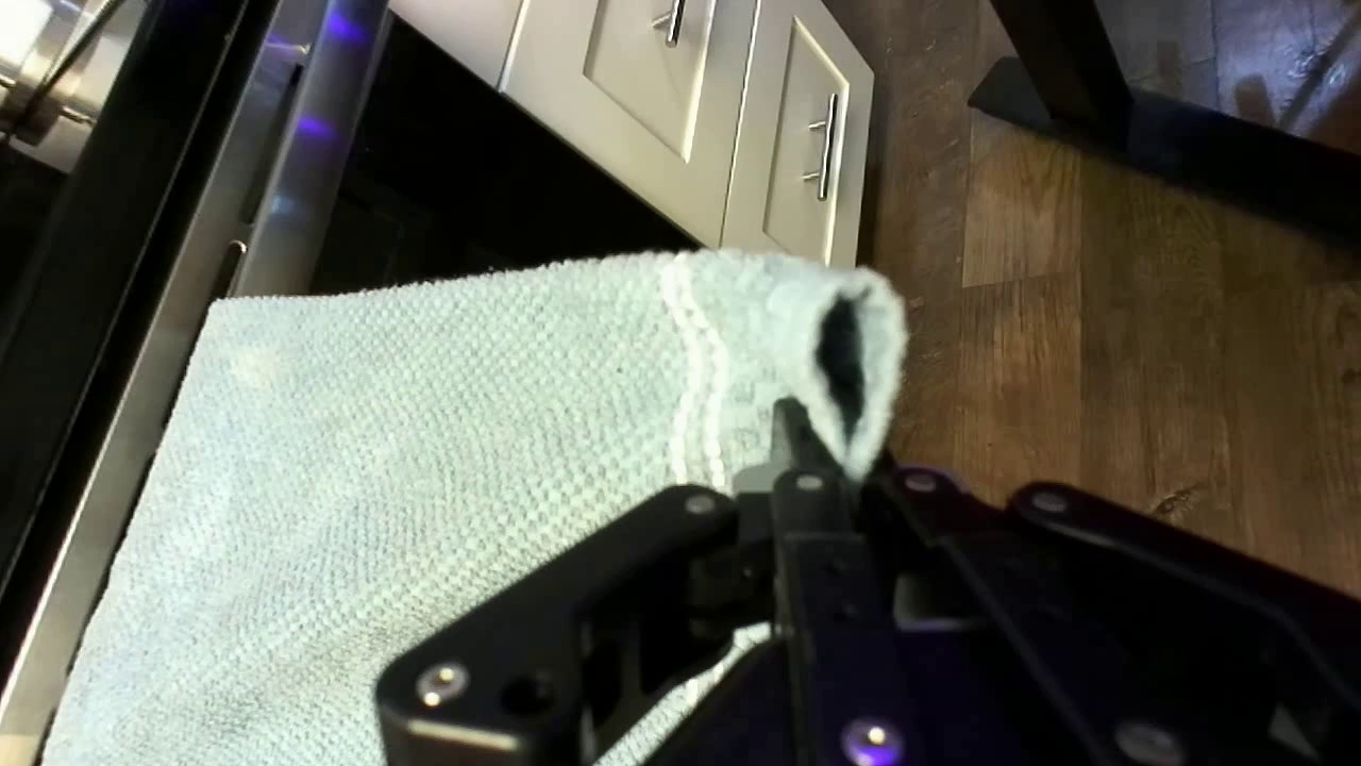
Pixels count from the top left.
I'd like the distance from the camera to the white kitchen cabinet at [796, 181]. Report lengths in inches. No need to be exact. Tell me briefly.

Maybe 37 inches.

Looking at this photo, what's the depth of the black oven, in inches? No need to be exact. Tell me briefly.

Somewhere near 18 inches.

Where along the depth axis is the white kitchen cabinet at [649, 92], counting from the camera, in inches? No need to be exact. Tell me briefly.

Looks like 29 inches.

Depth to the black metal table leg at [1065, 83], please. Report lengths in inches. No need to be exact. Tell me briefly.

Roughly 35 inches.

